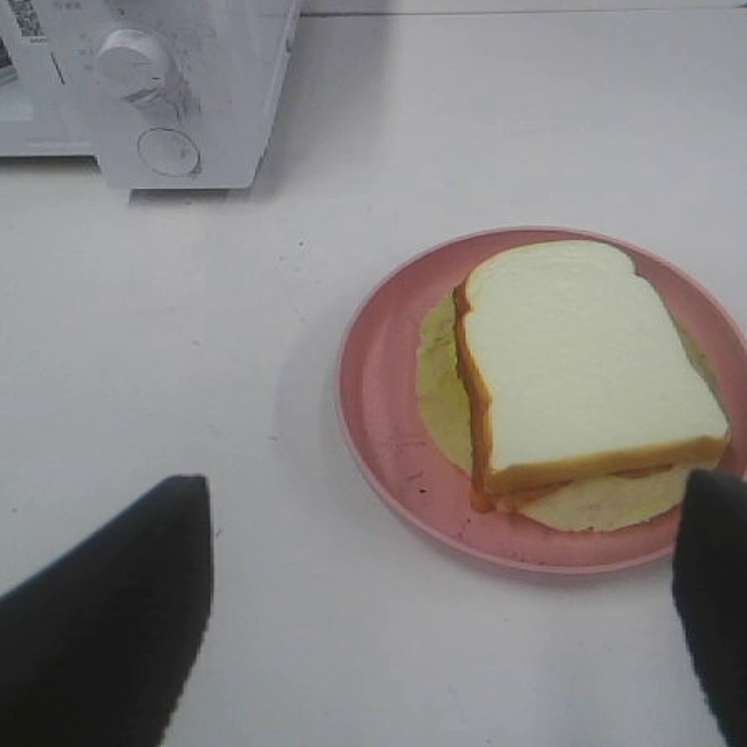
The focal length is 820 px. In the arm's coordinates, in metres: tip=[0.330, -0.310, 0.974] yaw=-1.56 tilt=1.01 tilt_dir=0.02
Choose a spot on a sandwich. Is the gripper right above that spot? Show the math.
Sandwich: at (587, 366)
Where the gripper would land: below the picture
Gap right in the picture ~ 0.069 m
Gap up in the picture ~ 0.160 m
Picture right, in the arm's axes = (cos(yaw), sin(yaw)) = (cos(-1.56), sin(-1.56)) = (0.011, -1.000)
Picture up, in the arm's axes = (-sin(yaw), cos(yaw)) = (1.000, 0.011)
Move = gap right * picture right + gap up * picture up = 0.069 * (0.011, -1.000) + 0.160 * (1.000, 0.011) = (0.161, -0.067) m
New position = tip + move = (0.330, -0.310) + (0.161, -0.067) = (0.491, -0.377) m
Distance to move = sqrt(0.161**2 + (-0.067)**2) = 0.174 m
Lined up (within 0.02 m)? 0.174 >= 0.02, so no
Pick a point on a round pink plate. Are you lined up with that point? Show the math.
Round pink plate: at (388, 398)
Where the gripper would land: below the picture
Gap right in the picture ~ -0.024 m
Gap up in the picture ~ 0.172 m
Picture right, in the arm's axes = (cos(yaw), sin(yaw)) = (cos(-1.56), sin(-1.56)) = (0.011, -1.000)
Picture up, in the arm's axes = (-sin(yaw), cos(yaw)) = (1.000, 0.011)
Move = gap right * picture right + gap up * picture up = -0.024 * (0.011, -1.000) + 0.172 * (1.000, 0.011) = (0.172, 0.026) m
New position = tip + move = (0.330, -0.310) + (0.172, 0.026) = (0.502, -0.284) m
Distance to move = sqrt(0.172**2 + 0.026**2) = 0.174 m
Lined up (within 0.02 m)? 0.174 >= 0.02, so no
